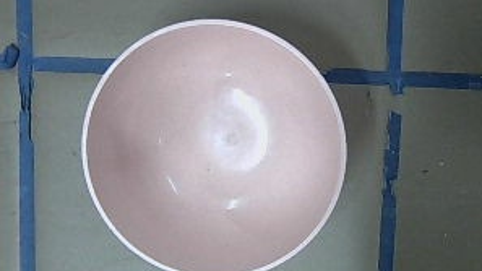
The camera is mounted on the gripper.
the bowl physical width - 0.150 metres
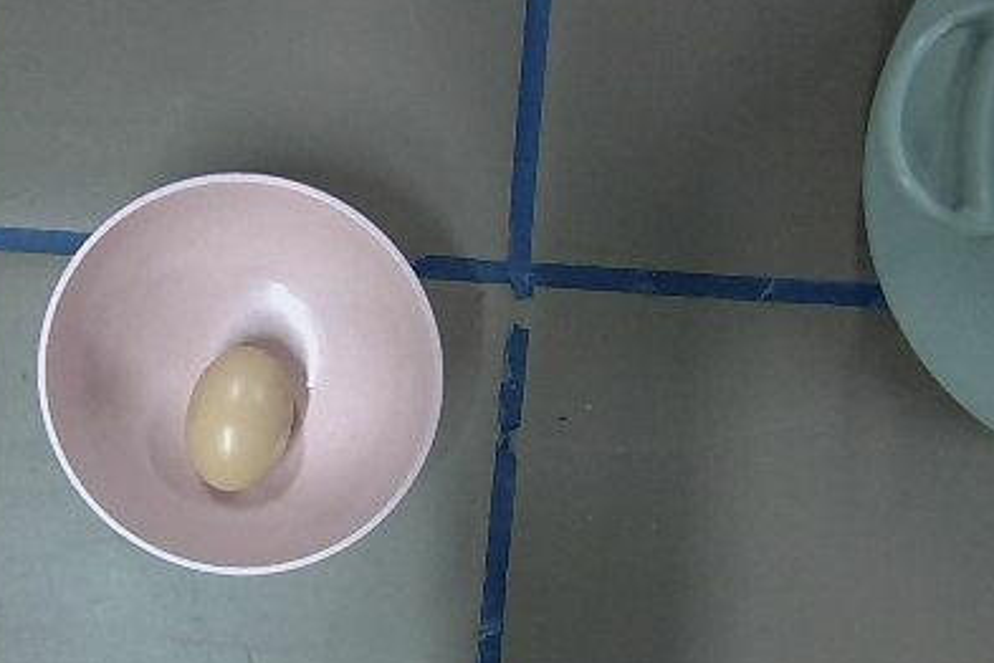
the egg physical width - 0.041 metres
